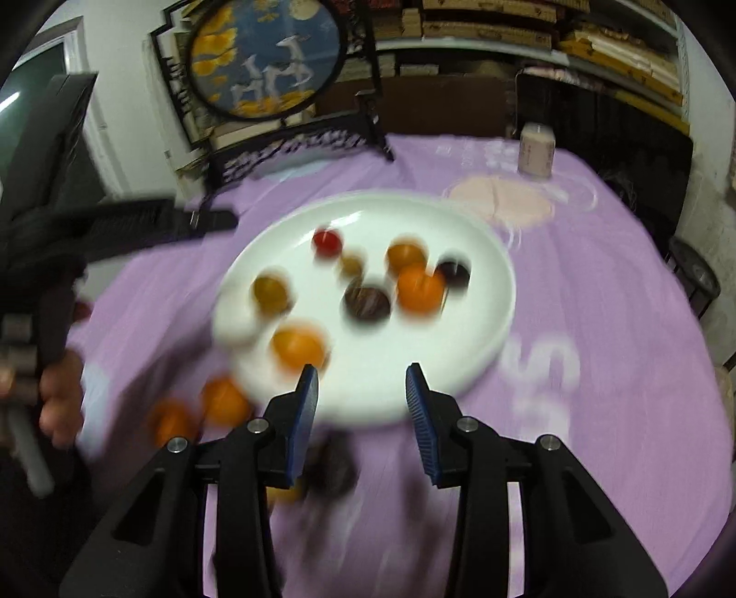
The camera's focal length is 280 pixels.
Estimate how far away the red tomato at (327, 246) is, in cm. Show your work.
Real size ≈ 3.0 cm
Edges: (327, 229), (327, 259)
Size in the image = 259 - 229 = 30 px
Distance from the camera = focal length · real size / size in the image = 280 · 3.0 / 30 = 28.0 cm
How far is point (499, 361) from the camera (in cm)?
19.0
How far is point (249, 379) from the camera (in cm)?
17.4
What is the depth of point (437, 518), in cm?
12.5
